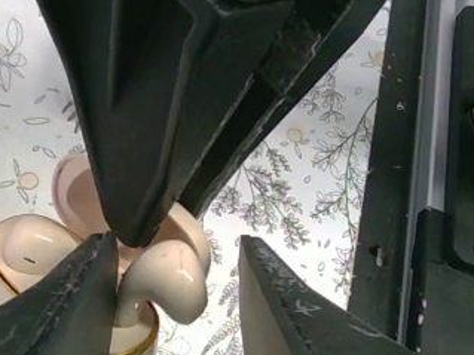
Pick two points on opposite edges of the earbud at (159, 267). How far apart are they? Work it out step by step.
Real size ≈ 1.5 cm
Endpoints: (159, 242), (161, 309)
Size in pixels = √((161 − 159)² + (309 − 242)²) = 67 px
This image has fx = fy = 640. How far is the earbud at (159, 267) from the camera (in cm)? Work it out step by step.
Depth = focal length × real size ÷ size in pixels = 640 × 1.5 ÷ 67 = 14.3 cm
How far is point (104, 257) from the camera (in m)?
0.130
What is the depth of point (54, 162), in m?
0.318
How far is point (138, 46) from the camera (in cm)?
12.5
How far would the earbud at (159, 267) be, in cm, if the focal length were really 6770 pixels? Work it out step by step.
Depth = focal length × real size ÷ size in pixels = 6770 × 1.5 ÷ 67 = 151.6 cm
